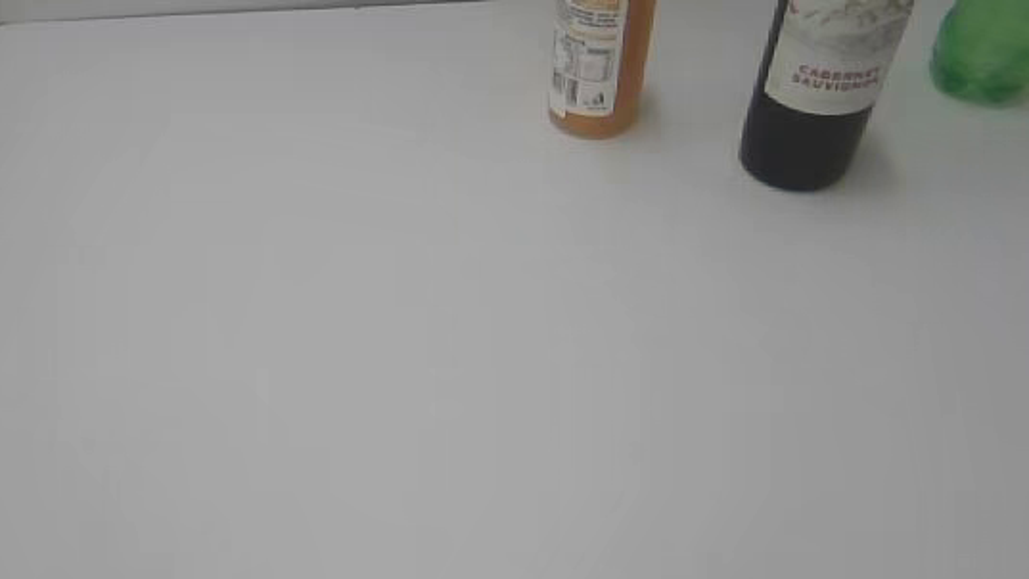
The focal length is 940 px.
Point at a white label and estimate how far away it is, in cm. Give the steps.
Location: (834, 48)
Edge pixels: (782, 31), (887, 66)
Span in pixels = √((887 − 782)² + (66 − 31)²) = 111 px
True span ≈ 4.8 cm
Depth = focal length × true span ÷ span in pixels = 940 × 4.8 ÷ 111 = 40.6 cm
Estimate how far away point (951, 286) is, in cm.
43.2
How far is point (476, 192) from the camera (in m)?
0.483
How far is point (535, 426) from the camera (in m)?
0.388
